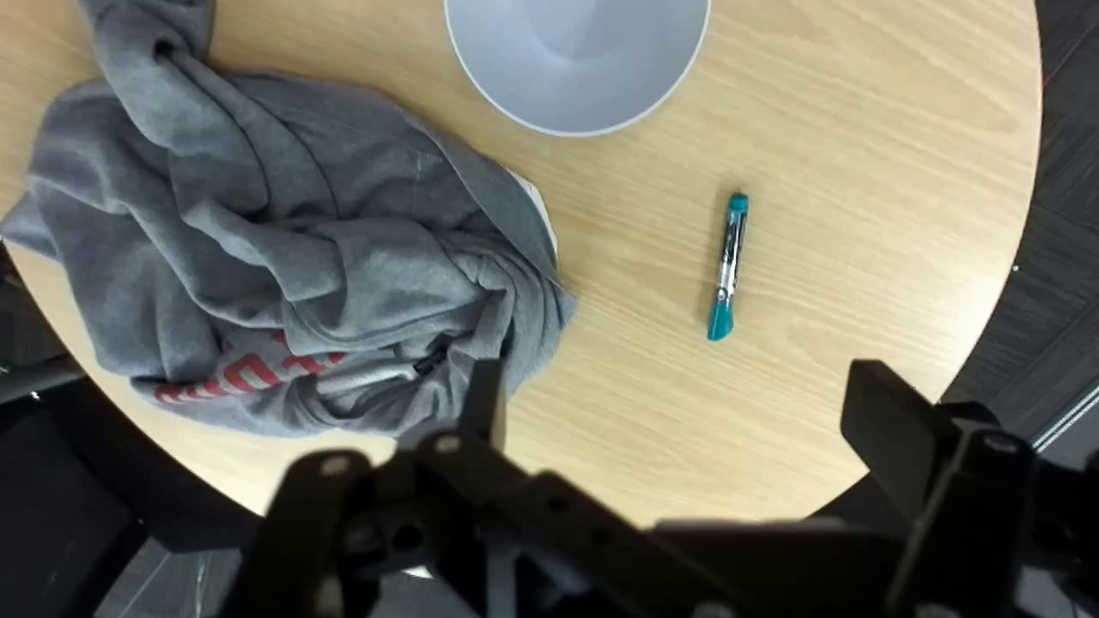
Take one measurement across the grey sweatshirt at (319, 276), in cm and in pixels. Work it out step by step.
Actual size ≈ 42.0 cm
Edges: (42, 125), (518, 385)
Size in the image = √((518 − 42)² + (385 − 125)²) = 542 px
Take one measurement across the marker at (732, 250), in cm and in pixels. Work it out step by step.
Actual size ≈ 13.1 cm
Edges: (718, 339), (742, 194)
Size in the image = √((742 − 718)² + (339 − 194)²) = 147 px
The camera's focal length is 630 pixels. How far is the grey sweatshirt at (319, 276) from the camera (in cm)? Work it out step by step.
Depth = focal length × actual size ÷ size in the image = 630 × 42.0 ÷ 542 = 48.8 cm
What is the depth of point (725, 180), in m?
0.51
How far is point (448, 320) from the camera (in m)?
0.52
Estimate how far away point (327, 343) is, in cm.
48.0
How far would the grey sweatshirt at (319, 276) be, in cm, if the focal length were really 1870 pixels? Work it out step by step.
Depth = focal length × actual size ÷ size in the image = 1870 × 42.0 ÷ 542 = 144.9 cm
